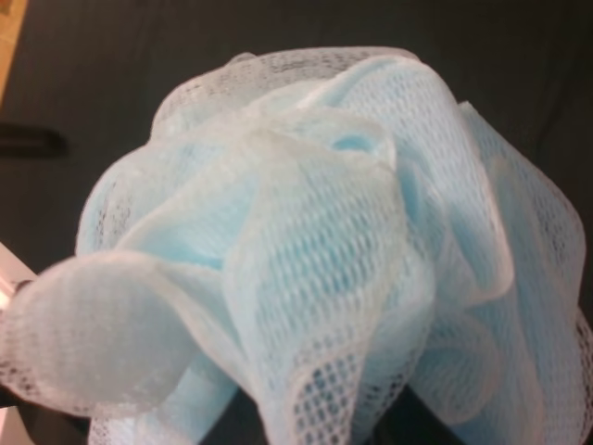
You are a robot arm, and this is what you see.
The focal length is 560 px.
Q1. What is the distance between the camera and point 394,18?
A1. Somewhere near 417 mm.

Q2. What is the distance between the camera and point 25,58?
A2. Somewhere near 672 mm.

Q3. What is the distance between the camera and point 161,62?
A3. Somewhere near 546 mm.

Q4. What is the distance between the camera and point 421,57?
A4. Somewhere near 403 mm.

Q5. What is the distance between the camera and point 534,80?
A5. Somewhere near 362 mm.

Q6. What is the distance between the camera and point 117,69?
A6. Somewhere near 581 mm.

